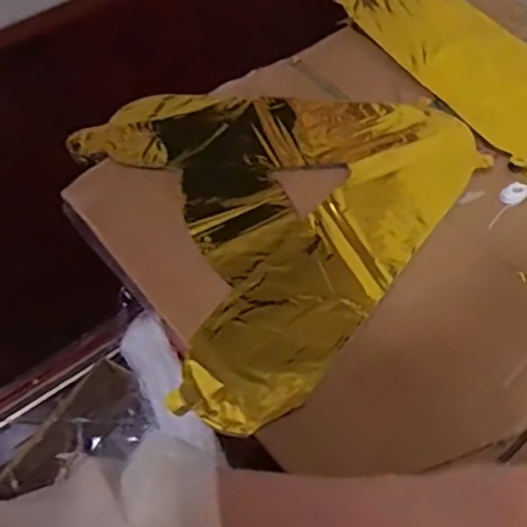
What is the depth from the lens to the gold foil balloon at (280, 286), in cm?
59.8
